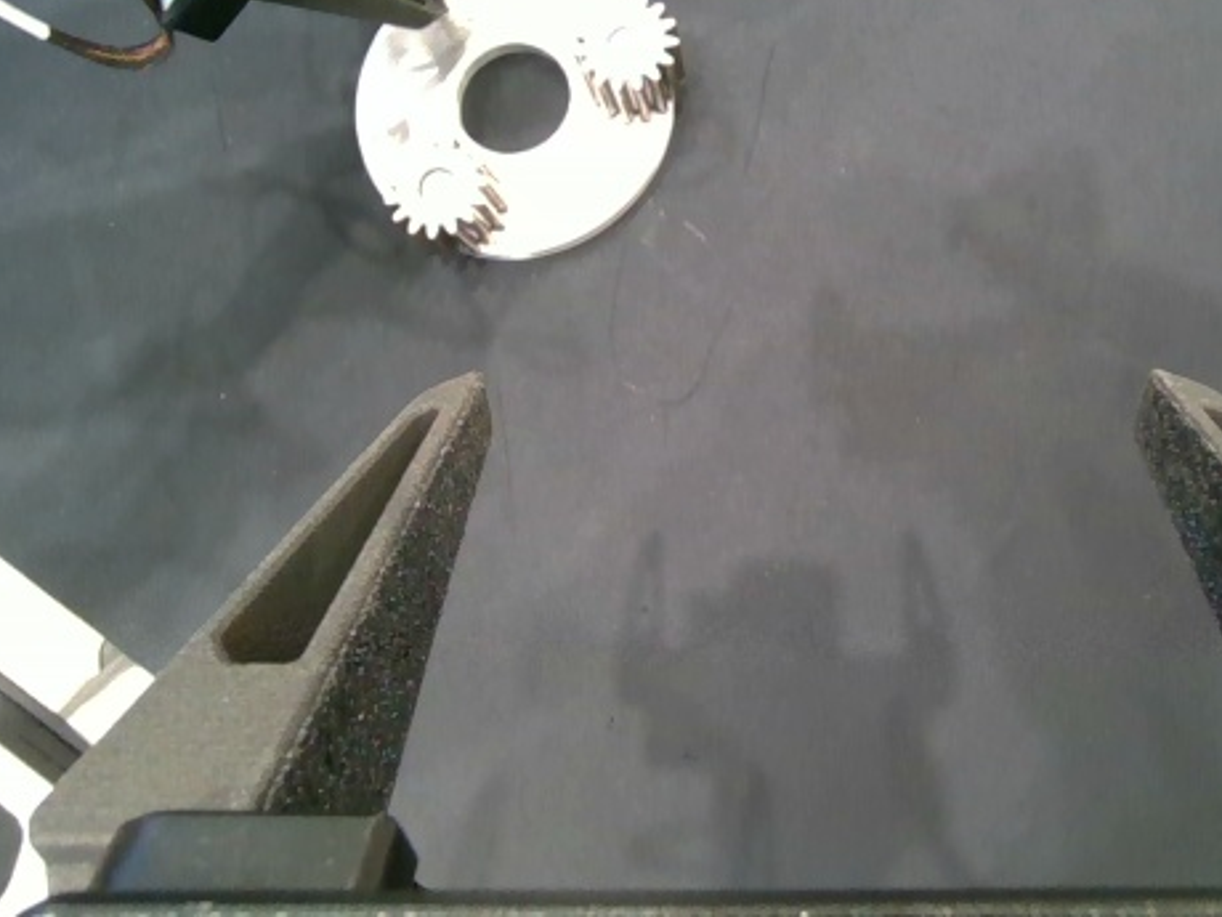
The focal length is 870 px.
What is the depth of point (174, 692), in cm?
7.4
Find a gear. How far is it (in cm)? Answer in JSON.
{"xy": [630, 54], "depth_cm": 35.4}
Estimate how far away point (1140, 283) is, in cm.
35.0
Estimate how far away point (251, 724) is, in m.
0.071
